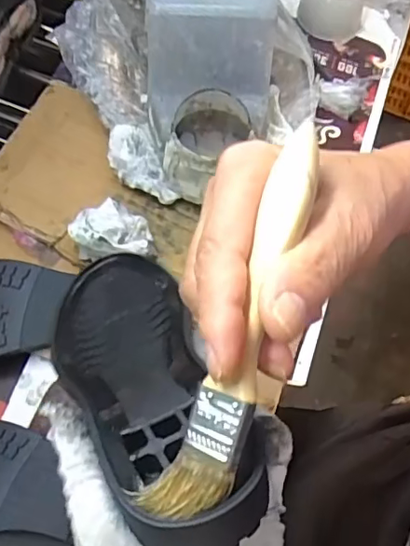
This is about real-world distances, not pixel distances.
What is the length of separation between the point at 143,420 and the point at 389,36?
57.7cm

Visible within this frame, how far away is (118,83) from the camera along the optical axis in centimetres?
55.8

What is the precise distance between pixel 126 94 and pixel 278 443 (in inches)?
16.86

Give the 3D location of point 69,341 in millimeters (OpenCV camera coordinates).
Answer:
(-75, 39, 307)

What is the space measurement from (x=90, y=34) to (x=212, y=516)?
50.1cm

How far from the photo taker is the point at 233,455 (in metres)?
0.180

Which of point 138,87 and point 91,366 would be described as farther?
point 138,87

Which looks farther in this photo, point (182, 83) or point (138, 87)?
point (138, 87)

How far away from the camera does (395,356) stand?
133.2 cm

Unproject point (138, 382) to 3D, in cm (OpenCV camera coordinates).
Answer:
(-3.1, 5.2, 25.3)

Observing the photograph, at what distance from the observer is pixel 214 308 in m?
0.179

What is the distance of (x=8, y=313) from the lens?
1.396ft

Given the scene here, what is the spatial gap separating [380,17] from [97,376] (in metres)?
0.564

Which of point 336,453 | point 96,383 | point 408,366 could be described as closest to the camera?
point 96,383

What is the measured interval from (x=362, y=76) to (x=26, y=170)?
355 mm

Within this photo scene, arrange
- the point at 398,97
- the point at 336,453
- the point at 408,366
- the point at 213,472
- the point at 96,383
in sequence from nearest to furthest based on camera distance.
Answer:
1. the point at 213,472
2. the point at 96,383
3. the point at 336,453
4. the point at 408,366
5. the point at 398,97

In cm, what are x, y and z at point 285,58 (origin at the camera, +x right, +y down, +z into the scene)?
(8.1, -21.0, 55.9)

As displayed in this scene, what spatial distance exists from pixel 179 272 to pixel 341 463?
0.207m

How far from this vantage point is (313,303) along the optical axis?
0.172m

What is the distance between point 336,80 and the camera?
58.1 centimetres

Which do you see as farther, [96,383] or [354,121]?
[354,121]

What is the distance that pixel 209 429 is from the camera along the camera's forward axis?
0.184m

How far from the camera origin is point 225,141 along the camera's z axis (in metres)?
0.487
